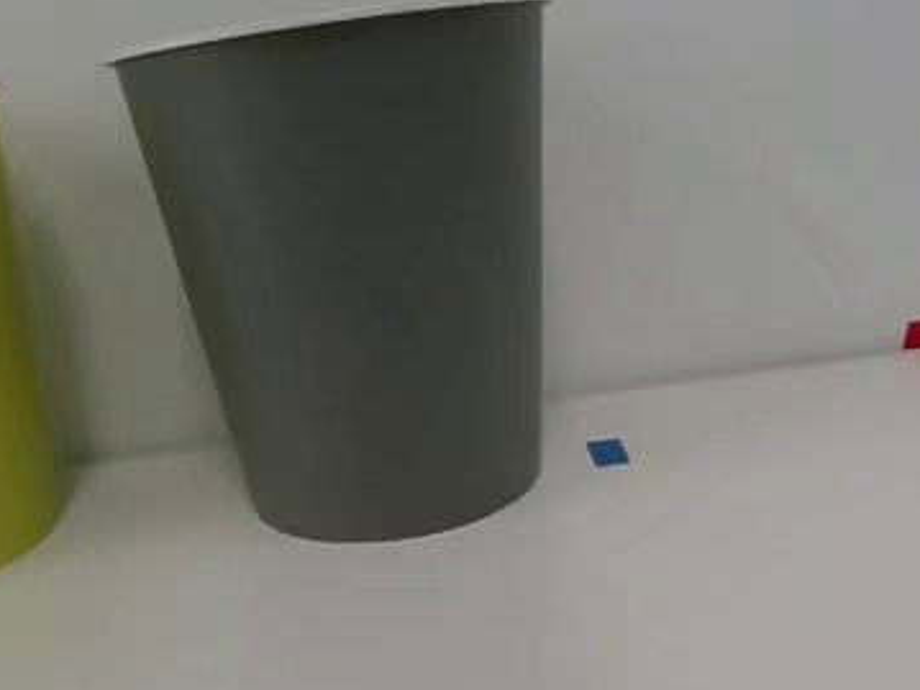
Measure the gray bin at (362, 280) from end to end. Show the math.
Physical size ≈ 22.7 cm
Opposite edges: (325, 20), (379, 540)
Size in pixels = √((379 − 325)² + (540 − 20)²) = 523 px
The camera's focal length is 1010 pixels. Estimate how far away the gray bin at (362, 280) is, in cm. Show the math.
Distance = focal length × physical size / size in pixels = 1010 × 22.7 / 523 = 43.8 cm
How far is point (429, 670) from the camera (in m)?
0.371
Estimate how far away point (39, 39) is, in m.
0.552
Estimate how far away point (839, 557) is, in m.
0.410
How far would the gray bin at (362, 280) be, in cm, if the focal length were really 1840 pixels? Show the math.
Distance = focal length × physical size / size in pixels = 1840 × 22.7 / 523 = 79.9 cm
